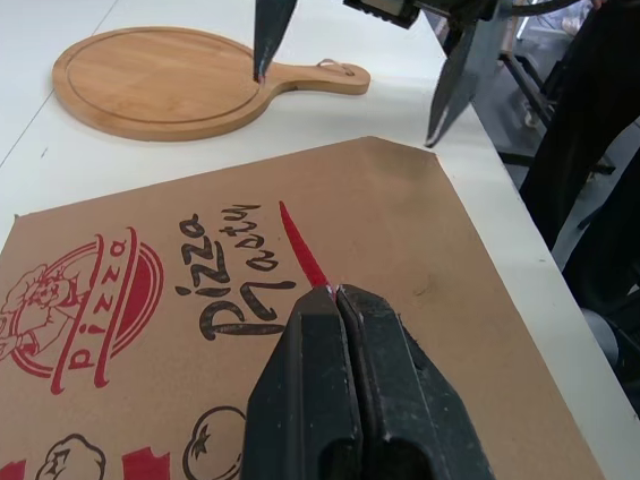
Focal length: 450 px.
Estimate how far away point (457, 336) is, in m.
0.129
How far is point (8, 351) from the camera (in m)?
0.156
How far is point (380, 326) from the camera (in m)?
0.073
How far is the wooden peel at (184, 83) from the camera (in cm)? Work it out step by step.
Physical size ~ 28.8 cm
Edge pixels: (51, 83), (369, 83)
Apparent size = 369 - 51 = 318 px
Distance = focal length * physical size / apparent size = 450 * 28.8 / 318 = 40.8 cm
